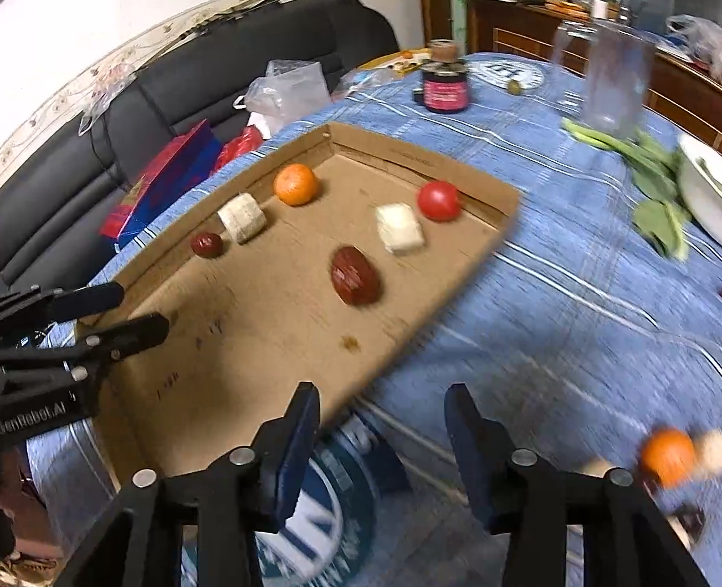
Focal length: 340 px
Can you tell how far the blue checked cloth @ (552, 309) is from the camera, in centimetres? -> 19 cm.
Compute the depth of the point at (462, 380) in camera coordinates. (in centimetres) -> 18 cm.
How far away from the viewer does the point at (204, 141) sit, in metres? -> Roughly 0.66 m from the viewpoint.
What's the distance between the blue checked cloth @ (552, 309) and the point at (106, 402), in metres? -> approx 0.31 m
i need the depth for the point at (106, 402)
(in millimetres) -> About 179 mm.
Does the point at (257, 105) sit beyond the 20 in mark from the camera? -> Yep.
